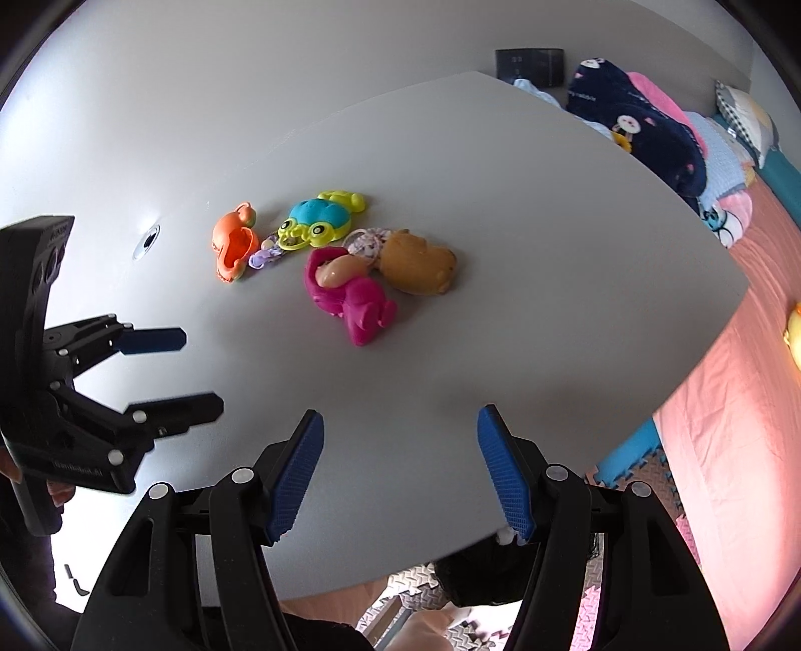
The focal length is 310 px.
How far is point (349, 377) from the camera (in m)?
0.179
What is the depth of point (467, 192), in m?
0.224
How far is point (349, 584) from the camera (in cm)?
12.9
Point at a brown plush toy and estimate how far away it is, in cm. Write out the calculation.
Location: (418, 267)
Edge pixels: (381, 249), (450, 282)
Size in pixels = √((450 - 381)² + (282 - 249)²) = 76 px
True size ≈ 4.6 cm
Depth = focal length × true size / size in pixels = 310 × 4.6 / 76 = 18.8 cm
